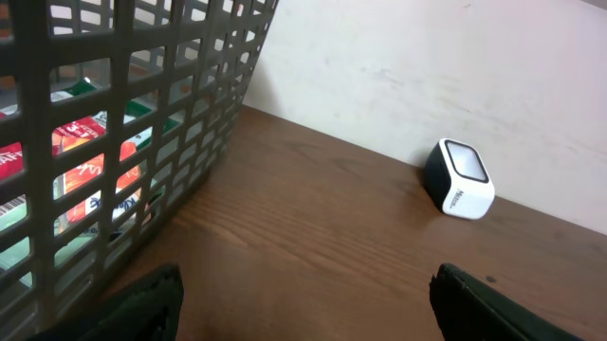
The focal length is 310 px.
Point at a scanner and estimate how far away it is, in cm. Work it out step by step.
Position in the image: (459, 180)
Edge pixels: (424, 166), (494, 194)
Apparent size = sqrt((494 - 424)^2 + (194 - 166)^2) = 75 px
True size: about 12.4 cm
Distance from the camera = focal length * true size / apparent size = 310 * 12.4 / 75 = 51.3 cm
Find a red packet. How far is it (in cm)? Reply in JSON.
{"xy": [88, 127], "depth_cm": 29.4}
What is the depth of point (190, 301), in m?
0.253
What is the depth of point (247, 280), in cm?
28.6
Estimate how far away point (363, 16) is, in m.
0.520
